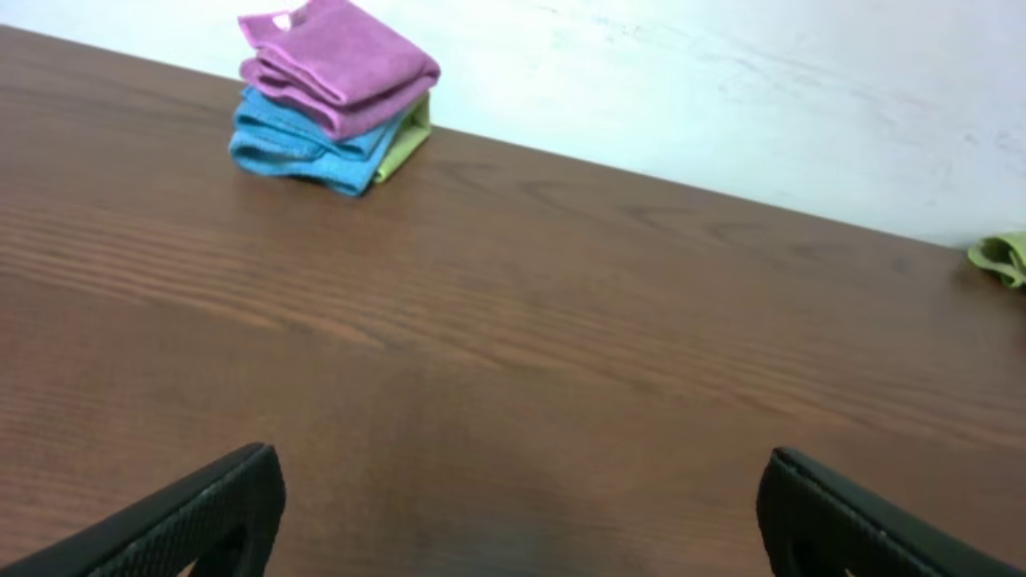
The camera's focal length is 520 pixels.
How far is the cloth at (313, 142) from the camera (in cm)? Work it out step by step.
True span ≈ 12.4 cm
Opposite edges: (233, 139), (390, 145)
Span in pixels = sqrt((390 - 233)^2 + (145 - 139)^2) = 157 px
Distance from the camera = focal length * true span / span in pixels = 520 * 12.4 / 157 = 41.1 cm
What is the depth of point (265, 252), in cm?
36.2
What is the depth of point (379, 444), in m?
0.268
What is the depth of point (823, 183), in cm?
64.9
